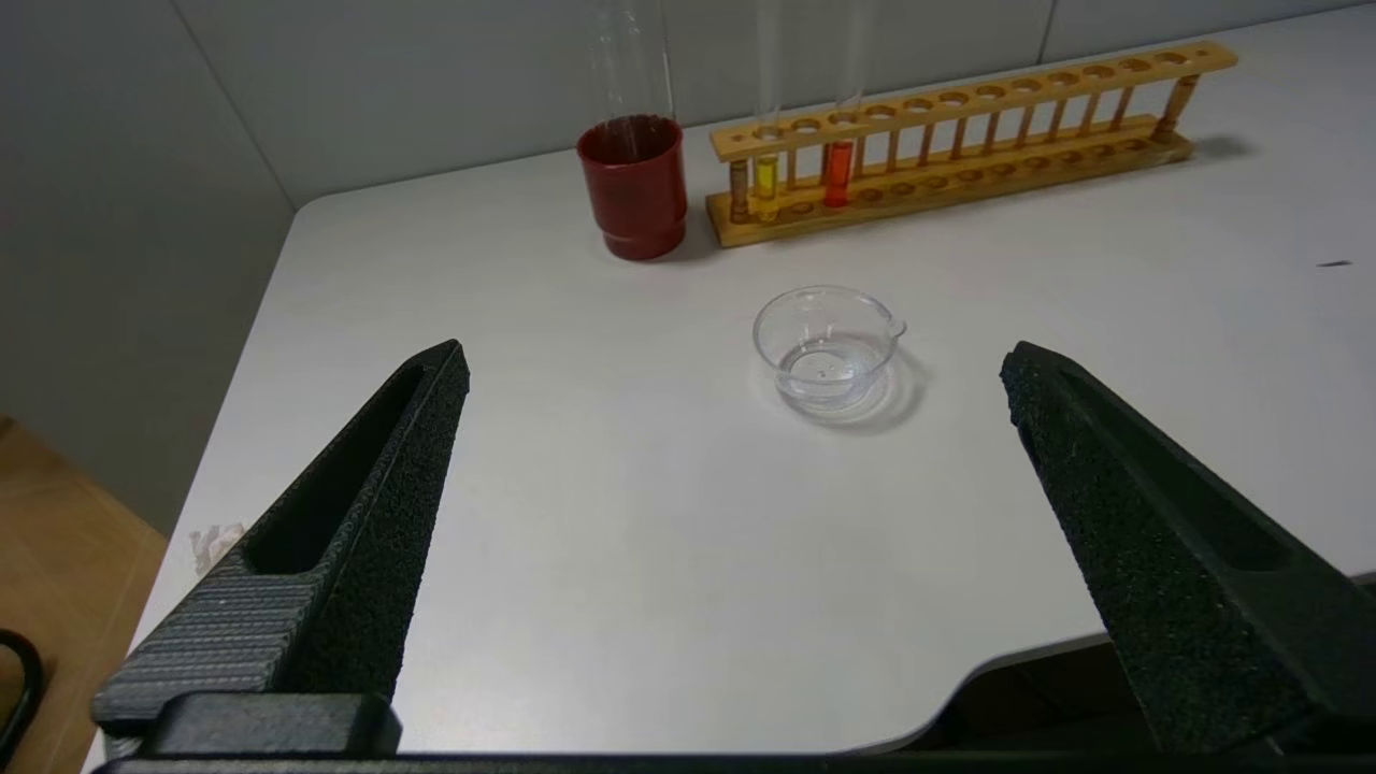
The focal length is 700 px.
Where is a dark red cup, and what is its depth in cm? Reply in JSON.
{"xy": [628, 146], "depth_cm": 54.9}
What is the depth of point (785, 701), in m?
0.314
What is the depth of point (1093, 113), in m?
0.561
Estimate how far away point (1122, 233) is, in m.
0.505
